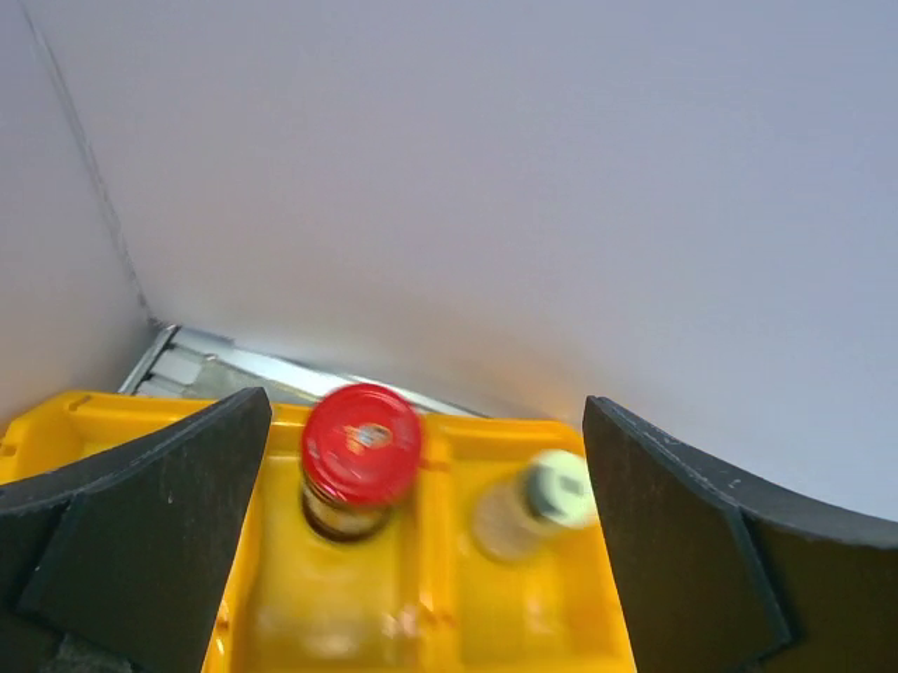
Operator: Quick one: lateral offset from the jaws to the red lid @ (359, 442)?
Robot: 4 centimeters to the left
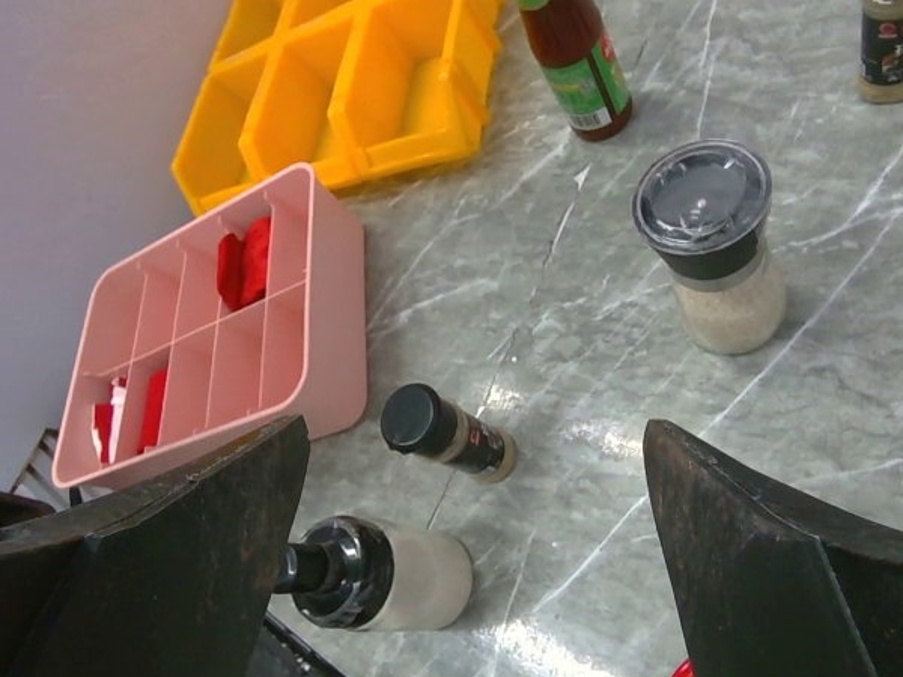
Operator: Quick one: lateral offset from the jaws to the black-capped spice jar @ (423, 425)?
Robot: 3 centimeters to the left
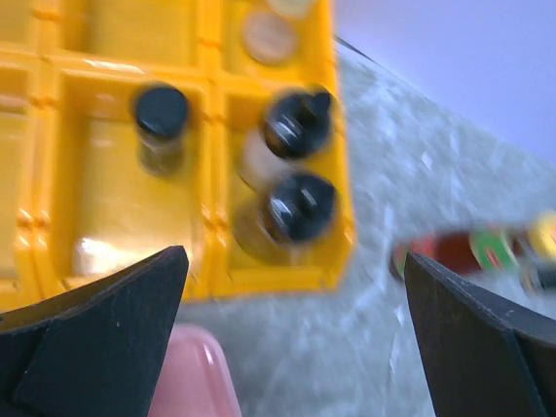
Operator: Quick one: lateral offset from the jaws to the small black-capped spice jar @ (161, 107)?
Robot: 10 centimeters to the left
